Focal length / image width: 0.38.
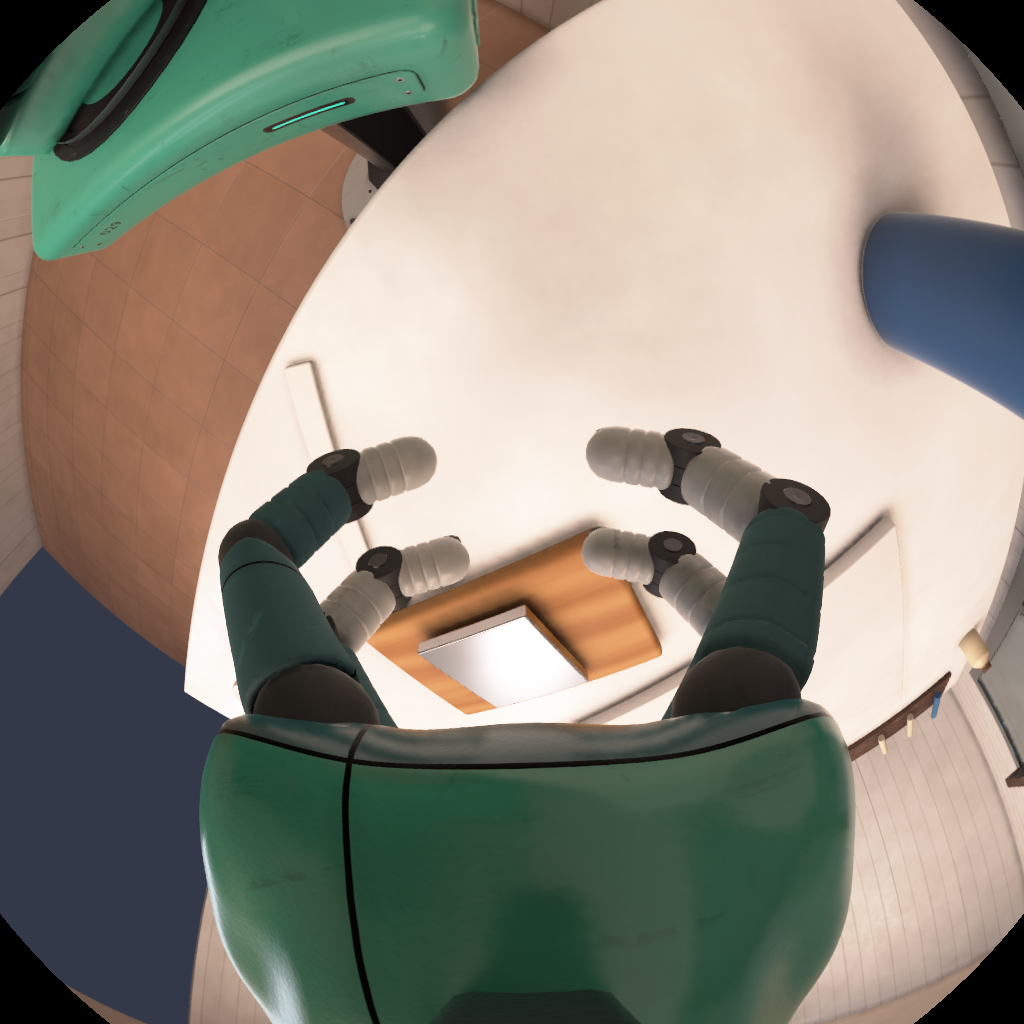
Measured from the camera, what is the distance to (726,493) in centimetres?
8.1

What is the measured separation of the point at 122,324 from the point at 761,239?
1877mm

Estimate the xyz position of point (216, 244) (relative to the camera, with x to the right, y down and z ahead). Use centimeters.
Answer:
(-92.3, -83.5, 77.2)

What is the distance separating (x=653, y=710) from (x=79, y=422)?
2483 millimetres

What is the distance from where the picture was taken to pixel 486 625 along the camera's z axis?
0.914 feet

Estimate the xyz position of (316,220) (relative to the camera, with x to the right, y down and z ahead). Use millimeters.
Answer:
(-546, -814, 787)

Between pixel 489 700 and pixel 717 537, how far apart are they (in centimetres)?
25.3

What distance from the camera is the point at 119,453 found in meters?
1.16

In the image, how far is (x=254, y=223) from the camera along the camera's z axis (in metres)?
0.76

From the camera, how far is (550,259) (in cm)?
17.6

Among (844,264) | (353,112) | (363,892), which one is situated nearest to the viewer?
(363,892)

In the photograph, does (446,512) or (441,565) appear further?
(446,512)

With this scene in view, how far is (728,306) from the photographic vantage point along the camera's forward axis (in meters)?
0.18

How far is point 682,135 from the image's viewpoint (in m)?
0.13

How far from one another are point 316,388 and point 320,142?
1.12 m

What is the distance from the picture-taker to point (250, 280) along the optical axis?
33.91 inches

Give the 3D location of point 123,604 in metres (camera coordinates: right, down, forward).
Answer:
(-2.856, 0.680, 1.812)

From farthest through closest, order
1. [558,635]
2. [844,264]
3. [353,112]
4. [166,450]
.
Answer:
[166,450] → [558,635] → [844,264] → [353,112]

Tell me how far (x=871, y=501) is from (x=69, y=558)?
396.8cm

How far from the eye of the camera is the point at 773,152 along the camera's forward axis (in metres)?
0.12

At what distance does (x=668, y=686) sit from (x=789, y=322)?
14.57 inches

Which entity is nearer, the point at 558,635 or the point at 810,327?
the point at 810,327

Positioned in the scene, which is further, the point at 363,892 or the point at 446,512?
the point at 446,512
